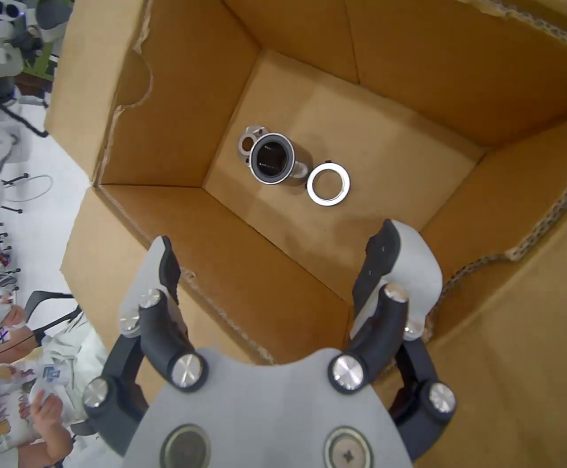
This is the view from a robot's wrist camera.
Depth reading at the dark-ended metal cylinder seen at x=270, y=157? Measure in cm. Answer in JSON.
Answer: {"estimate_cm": 22.8}
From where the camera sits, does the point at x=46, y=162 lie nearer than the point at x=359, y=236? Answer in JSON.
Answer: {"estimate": false}
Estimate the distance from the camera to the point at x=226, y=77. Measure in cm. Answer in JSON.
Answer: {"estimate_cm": 26.0}
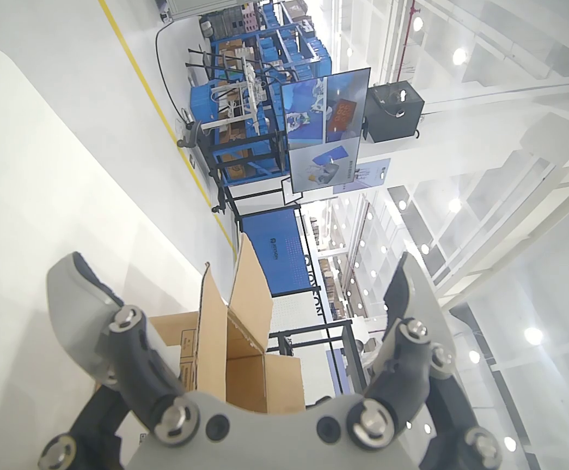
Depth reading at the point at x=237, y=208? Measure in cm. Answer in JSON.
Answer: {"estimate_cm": 423.2}
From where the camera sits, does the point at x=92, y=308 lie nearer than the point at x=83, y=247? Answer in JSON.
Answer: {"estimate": true}
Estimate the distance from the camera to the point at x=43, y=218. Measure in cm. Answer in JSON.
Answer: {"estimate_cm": 24.2}
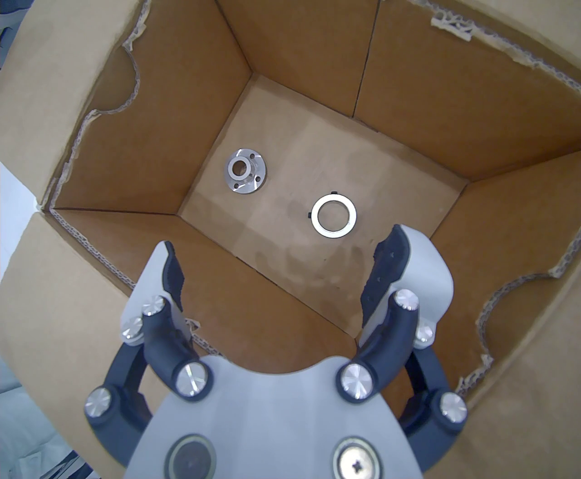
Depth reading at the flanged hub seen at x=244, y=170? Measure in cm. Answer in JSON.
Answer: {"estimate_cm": 27.6}
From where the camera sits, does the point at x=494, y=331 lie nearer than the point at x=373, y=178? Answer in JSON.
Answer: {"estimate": true}
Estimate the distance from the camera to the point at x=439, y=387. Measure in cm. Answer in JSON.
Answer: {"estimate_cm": 6.7}
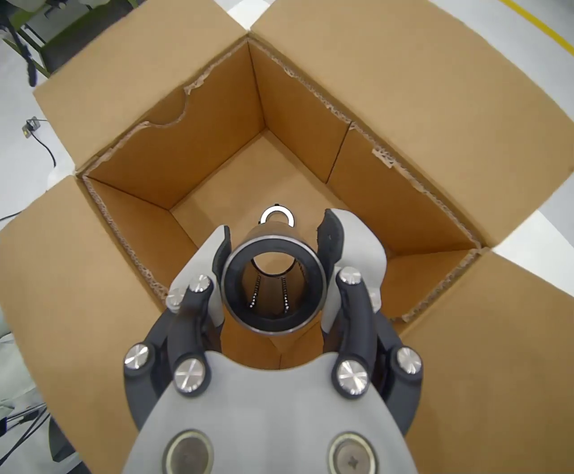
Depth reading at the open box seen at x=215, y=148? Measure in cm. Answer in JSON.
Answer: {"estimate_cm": 31.2}
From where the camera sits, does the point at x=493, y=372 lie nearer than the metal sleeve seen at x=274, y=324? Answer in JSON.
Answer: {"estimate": false}
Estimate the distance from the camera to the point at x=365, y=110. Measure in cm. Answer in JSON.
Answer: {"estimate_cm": 18.4}
